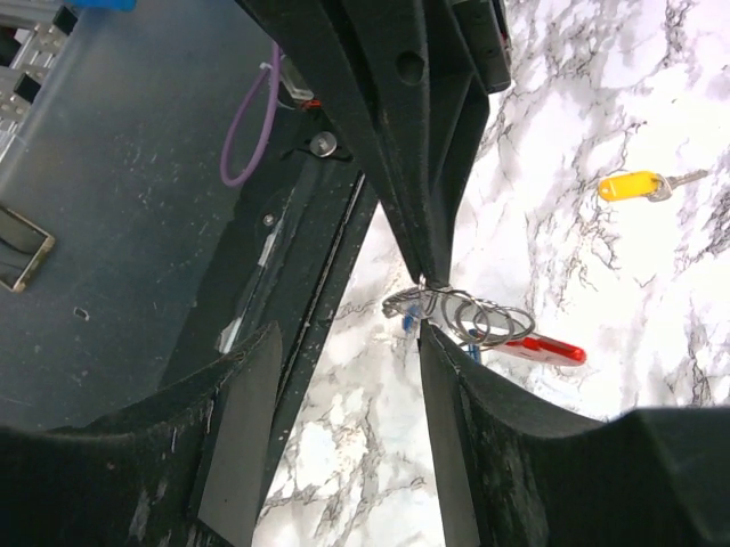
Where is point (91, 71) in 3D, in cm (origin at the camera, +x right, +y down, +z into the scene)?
(-38.1, -28.3, 61.1)

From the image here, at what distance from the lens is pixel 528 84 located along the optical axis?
0.45 m

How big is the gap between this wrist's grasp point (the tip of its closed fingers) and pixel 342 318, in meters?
0.28

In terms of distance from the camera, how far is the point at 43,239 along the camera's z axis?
0.53 metres

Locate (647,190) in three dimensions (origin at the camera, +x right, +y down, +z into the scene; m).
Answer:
(0.247, -0.075, 0.392)

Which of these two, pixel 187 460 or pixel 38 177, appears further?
pixel 38 177

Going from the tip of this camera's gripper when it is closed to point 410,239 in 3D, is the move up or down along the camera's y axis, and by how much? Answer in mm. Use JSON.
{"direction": "up", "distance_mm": 33}

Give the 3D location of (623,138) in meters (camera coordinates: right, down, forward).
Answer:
(0.238, -0.128, 0.413)

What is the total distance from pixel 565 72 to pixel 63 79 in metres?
0.65

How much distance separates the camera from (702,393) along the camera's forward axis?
13.55 inches

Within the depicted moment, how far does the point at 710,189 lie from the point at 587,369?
191 mm

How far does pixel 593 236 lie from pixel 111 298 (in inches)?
19.84

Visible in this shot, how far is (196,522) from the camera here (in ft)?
0.25

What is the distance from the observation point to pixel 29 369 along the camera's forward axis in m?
0.50

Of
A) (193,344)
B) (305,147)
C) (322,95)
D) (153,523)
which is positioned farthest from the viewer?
(305,147)

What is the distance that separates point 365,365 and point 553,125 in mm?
293

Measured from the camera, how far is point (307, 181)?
0.48m

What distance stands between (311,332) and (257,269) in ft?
0.30

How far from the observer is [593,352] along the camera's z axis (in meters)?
0.37

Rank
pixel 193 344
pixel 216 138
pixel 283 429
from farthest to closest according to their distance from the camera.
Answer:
pixel 216 138 > pixel 193 344 > pixel 283 429

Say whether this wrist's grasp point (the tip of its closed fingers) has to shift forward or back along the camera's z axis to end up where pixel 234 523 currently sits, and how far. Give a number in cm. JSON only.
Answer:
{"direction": "back", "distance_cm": 5.2}

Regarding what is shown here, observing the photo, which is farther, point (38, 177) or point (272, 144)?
point (38, 177)

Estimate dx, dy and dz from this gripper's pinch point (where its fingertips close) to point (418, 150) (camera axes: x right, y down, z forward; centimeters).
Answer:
(2.2, -6.0, -0.6)

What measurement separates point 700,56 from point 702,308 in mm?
243

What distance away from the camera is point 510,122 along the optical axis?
445mm

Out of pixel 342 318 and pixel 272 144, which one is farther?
pixel 272 144

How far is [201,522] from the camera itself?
0.255 ft
